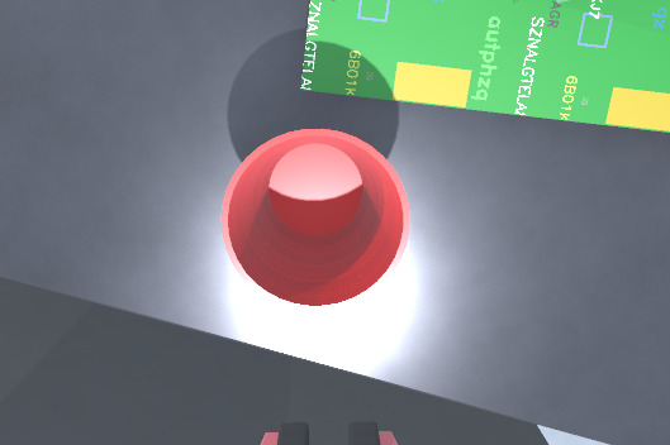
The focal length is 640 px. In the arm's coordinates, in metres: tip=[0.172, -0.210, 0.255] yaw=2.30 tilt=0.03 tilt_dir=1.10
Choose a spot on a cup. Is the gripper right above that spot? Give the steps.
Cup: pixel (316, 220)
Where the gripper would land: (320, 195)
Error right in the picture ≈ -0.003 m
Error up in the picture ≈ -0.014 m
Picture right, in the arm's axes = (cos(yaw), sin(yaw)) = (cos(2.30), sin(2.30)) = (-0.666, 0.746)
Picture up, in the arm's axes = (-sin(yaw), cos(yaw)) = (-0.746, -0.666)
Move = error right × picture right + error up × picture up = -0.003 × (-0.666, 0.746) + (-0.014) × (-0.746, -0.666) = (0.012, 0.007) m
Goal = tip + move = (0.172, -0.210) + (0.012, 0.007) = (0.184, -0.203) m
Distance to move = √(0.012² + 0.007²) = 0.014 m
Lined up (within 0.02 m)? 0.014 < 0.02, so yes
